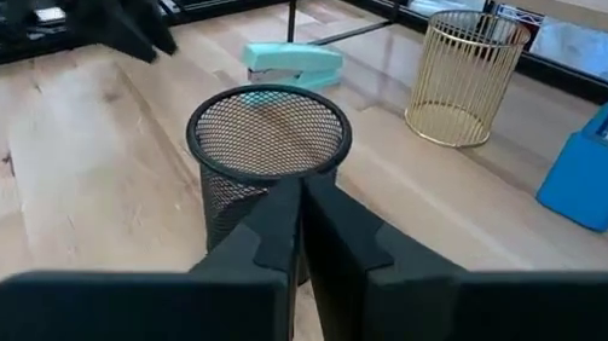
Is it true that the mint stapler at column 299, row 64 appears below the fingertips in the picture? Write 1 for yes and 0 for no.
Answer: 0
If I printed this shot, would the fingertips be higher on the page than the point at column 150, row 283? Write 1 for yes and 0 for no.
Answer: 1
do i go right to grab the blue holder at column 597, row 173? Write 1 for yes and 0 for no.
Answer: 1
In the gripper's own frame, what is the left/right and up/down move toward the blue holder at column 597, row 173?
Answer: right 0.216 metres; down 0.071 metres
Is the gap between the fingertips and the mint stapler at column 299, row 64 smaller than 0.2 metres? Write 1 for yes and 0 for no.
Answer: 0
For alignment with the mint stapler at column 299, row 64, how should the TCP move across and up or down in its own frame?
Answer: right 0.022 metres; down 0.034 metres
